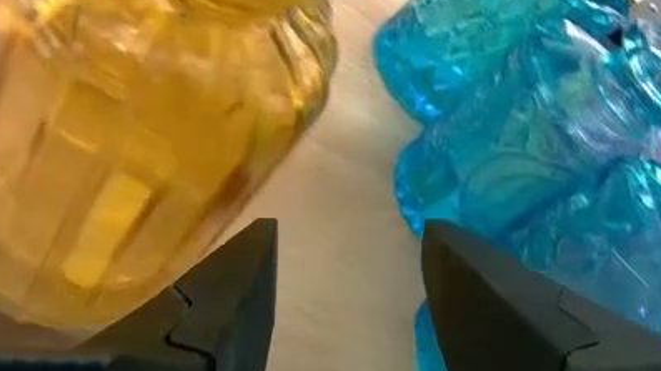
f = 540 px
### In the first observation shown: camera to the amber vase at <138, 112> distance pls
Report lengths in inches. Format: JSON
{"value_in": 3.4}

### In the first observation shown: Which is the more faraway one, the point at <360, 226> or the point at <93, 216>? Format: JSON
{"value": "point at <360, 226>"}

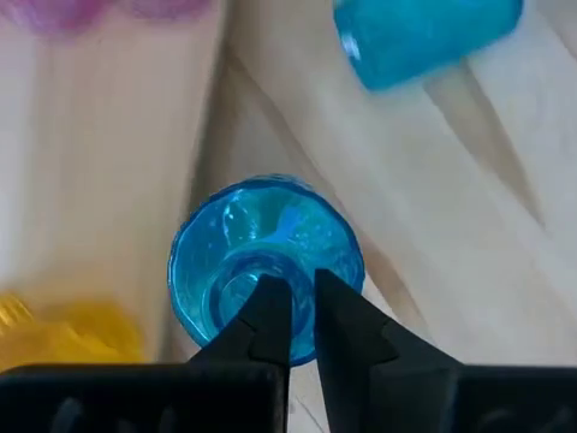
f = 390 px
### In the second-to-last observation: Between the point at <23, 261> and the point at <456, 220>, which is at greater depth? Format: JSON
{"value": "point at <456, 220>"}

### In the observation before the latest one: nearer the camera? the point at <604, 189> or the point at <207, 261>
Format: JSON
{"value": "point at <207, 261>"}

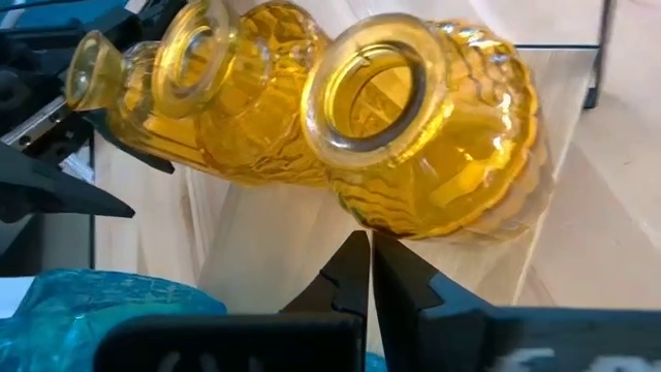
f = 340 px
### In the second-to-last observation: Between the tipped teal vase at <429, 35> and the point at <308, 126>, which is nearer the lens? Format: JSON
{"value": "tipped teal vase at <429, 35>"}

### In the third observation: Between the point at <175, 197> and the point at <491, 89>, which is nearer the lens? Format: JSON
{"value": "point at <491, 89>"}

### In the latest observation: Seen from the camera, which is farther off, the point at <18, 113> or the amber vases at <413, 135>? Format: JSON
{"value": "point at <18, 113>"}

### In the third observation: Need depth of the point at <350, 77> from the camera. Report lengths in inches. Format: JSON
{"value_in": 3.6}

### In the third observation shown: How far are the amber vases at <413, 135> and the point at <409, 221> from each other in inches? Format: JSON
{"value_in": 1.0}

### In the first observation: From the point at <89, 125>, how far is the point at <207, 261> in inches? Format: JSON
{"value_in": 1.2}

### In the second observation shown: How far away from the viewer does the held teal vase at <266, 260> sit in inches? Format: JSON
{"value_in": 4.5}

